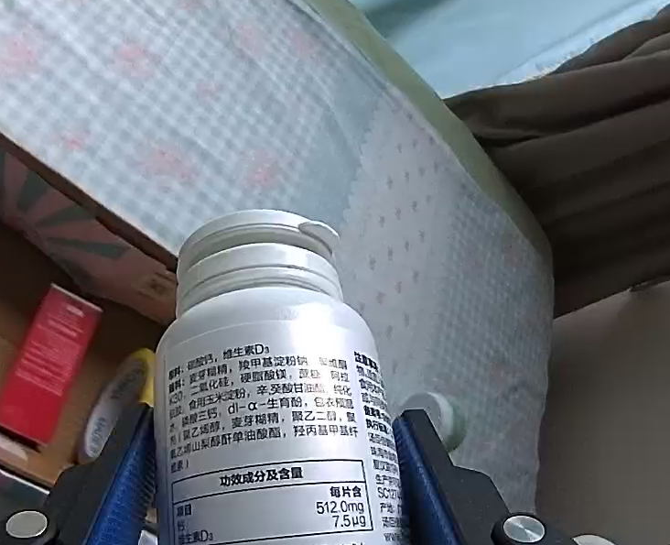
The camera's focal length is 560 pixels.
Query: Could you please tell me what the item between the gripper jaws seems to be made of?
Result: It seems to be made of white plastic.
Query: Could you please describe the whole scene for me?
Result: A white bottle with a printed Chinese label is positioned between the two blue-and-black jaws of a gripper. Behind it is a pale patterned fabric with checks and pink flowers, with dark brown draped cloth at the right. On the left, a brown compartment holds a red carton and a yellow-edged roll.
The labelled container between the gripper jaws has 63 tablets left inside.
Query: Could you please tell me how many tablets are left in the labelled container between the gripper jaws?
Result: 63 tablets
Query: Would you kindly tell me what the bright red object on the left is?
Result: It is a small red carton.
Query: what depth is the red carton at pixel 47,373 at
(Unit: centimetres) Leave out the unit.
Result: 32.3
